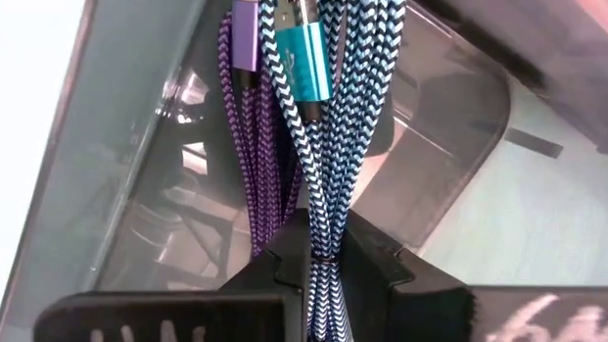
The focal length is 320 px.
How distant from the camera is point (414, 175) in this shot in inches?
4.96

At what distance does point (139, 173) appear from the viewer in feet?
0.343

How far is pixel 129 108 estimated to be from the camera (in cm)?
9.6

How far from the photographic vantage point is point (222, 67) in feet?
0.302

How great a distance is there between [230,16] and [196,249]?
8.1 cm

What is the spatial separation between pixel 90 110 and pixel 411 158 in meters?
0.110

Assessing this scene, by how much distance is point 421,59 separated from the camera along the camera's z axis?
10.7 centimetres

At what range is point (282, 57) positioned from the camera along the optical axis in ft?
0.255

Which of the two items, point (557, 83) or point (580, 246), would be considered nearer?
point (557, 83)

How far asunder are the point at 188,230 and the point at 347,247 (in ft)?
0.202

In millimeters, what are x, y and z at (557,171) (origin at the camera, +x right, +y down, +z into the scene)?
(107, 0, 135)

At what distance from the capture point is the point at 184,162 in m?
0.106

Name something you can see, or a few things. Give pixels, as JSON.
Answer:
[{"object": "teal-and-white braided cable", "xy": [325, 144]}, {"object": "purple braided cable", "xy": [250, 144]}]

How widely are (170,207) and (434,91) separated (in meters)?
0.101

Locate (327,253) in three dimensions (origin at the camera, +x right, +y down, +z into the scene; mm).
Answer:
(7, 23, 91)

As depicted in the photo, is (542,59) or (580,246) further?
(580,246)

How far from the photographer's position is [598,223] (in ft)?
0.501
